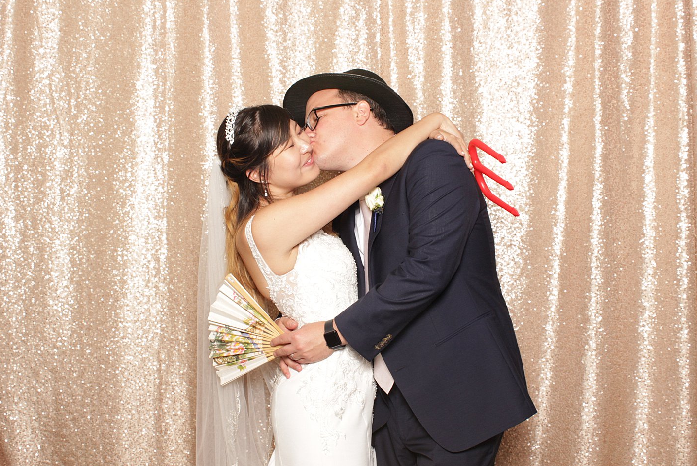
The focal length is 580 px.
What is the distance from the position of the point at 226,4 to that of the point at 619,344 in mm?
2111

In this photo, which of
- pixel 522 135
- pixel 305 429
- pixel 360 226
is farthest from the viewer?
pixel 522 135

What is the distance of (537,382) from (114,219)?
72.8 inches

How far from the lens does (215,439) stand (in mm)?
1851

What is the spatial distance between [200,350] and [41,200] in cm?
105

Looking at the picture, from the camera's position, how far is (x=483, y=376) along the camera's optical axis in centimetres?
156

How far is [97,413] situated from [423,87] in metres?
1.90

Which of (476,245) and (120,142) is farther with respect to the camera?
(120,142)

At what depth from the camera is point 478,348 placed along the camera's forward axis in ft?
5.15

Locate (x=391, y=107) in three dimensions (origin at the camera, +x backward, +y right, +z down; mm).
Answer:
(-2052, 153, -444)

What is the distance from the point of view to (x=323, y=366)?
1612mm

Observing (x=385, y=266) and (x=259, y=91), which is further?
(x=259, y=91)

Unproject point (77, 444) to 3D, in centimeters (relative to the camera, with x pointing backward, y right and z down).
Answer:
(-240, -112, 87)

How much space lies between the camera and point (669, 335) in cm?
230

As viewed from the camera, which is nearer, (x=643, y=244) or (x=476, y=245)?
(x=476, y=245)

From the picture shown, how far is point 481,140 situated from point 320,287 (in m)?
1.09

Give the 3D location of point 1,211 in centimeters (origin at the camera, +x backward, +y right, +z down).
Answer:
(-238, -142, -9)

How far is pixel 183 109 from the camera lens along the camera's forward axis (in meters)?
2.37

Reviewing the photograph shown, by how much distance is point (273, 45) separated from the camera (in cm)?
238

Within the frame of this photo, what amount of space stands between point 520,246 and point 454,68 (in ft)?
2.54

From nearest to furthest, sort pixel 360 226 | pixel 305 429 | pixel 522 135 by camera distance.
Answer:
pixel 305 429
pixel 360 226
pixel 522 135

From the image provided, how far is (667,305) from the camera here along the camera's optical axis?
229 centimetres

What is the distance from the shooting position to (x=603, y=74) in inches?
91.1
